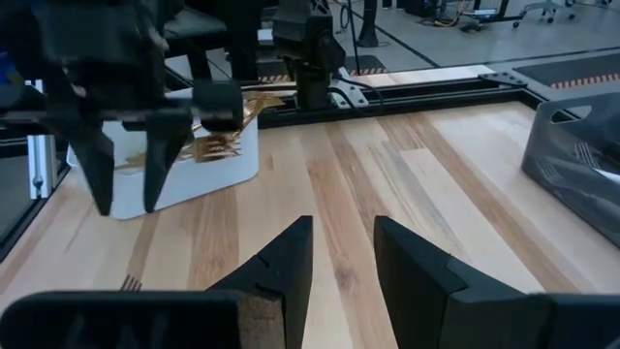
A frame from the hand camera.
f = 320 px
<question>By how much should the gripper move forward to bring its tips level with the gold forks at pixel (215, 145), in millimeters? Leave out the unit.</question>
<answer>210</answer>
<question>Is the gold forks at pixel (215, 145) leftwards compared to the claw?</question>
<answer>Yes</answer>
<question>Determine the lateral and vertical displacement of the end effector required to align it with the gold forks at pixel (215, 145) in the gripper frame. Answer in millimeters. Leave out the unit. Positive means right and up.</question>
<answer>-110, -28</answer>
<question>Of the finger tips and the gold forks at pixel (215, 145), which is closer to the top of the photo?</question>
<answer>The gold forks at pixel (215, 145)</answer>
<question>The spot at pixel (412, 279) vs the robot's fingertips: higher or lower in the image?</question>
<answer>Lower</answer>
